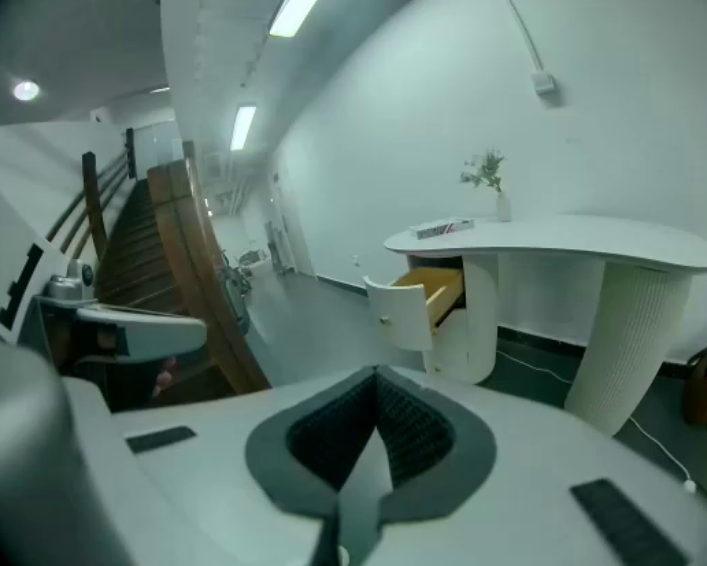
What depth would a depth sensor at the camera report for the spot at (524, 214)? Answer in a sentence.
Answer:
Its depth is about 0.75 meters.
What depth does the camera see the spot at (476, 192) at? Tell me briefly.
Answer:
About 0.90 meters.
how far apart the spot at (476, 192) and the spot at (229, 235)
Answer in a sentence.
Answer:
It comes to 4.32 meters.
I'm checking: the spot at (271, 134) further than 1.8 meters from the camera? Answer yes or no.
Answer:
yes
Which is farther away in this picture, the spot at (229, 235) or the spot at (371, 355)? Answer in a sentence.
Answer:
The spot at (229, 235) is further away.
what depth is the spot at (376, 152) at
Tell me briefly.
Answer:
About 1.34 meters.
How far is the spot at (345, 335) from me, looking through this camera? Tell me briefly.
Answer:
About 1.65 meters from the camera.
